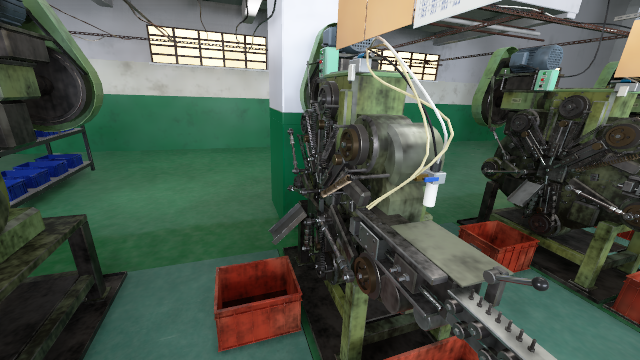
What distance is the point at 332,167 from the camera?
1175 millimetres

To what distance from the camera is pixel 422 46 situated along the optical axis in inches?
264.28

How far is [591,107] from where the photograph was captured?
5.913 feet

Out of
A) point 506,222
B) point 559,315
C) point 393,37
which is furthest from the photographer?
point 393,37

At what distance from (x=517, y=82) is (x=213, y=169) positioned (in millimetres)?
4158

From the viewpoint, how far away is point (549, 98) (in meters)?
2.177

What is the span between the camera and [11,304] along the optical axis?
1.316 metres

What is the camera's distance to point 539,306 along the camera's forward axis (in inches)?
67.54

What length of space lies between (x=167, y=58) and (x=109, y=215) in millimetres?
3768

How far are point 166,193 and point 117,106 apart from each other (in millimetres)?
3090

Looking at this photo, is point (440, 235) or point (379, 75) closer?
point (440, 235)

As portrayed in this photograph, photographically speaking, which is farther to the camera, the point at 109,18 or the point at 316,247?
the point at 109,18

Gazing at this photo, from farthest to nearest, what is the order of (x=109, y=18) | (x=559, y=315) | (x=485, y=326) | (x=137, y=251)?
(x=109, y=18)
(x=137, y=251)
(x=559, y=315)
(x=485, y=326)

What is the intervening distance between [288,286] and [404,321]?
2.387 ft

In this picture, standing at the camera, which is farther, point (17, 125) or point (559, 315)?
point (559, 315)

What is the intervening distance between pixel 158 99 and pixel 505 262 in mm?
6092

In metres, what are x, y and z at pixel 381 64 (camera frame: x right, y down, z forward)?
(1.542, -2.896, 6.539)

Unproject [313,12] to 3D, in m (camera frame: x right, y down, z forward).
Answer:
(-0.051, -1.304, 2.031)

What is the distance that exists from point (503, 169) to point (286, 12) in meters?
2.344

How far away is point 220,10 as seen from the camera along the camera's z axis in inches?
200.70

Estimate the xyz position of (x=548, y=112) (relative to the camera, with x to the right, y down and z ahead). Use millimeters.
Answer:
(1833, -542, 2092)

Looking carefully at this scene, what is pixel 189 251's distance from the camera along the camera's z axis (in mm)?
2148

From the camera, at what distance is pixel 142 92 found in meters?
5.106
